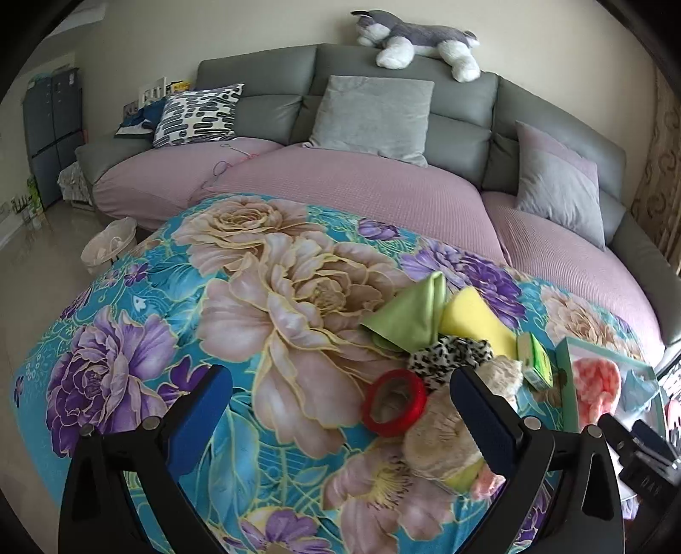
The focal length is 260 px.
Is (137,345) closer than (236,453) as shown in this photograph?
No

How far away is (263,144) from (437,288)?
95.7 centimetres

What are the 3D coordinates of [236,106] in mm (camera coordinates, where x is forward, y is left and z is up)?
(910, 472, 859)

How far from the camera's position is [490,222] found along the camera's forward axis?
0.569m

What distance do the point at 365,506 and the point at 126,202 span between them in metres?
1.070

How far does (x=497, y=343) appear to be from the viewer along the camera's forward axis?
226mm

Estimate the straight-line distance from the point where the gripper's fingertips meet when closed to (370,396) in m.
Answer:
0.098

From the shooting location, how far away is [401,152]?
712 mm

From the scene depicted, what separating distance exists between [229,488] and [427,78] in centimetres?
118.7

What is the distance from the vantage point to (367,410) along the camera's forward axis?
0.201 metres

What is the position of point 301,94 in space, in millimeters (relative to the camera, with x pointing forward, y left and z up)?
(898, 168, 875)

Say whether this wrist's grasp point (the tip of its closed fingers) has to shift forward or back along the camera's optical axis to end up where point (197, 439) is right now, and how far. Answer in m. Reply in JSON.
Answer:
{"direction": "back", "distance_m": 0.060}

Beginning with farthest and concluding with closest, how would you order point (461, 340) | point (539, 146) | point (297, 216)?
point (539, 146)
point (297, 216)
point (461, 340)

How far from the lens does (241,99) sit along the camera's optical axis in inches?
36.13

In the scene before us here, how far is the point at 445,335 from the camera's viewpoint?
0.756 ft

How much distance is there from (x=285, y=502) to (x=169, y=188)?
31.90 inches

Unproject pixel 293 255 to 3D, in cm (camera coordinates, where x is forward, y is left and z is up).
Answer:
(33.9, 6.0, 5.0)

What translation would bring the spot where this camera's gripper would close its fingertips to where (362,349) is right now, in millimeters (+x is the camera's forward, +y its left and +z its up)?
(121, -23, -20)

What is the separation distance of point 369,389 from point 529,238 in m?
0.570

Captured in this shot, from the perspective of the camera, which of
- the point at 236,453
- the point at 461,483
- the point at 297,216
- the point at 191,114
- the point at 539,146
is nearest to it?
the point at 461,483

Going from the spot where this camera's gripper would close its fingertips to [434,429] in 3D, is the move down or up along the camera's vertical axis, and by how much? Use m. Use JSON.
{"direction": "down", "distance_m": 0.067}

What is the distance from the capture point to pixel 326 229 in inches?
15.51

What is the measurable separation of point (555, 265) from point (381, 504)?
1.906 feet

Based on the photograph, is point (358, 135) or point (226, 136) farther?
point (226, 136)

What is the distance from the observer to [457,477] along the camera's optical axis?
15.0 cm

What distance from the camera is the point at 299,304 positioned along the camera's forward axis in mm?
285

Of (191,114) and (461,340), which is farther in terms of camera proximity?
(191,114)
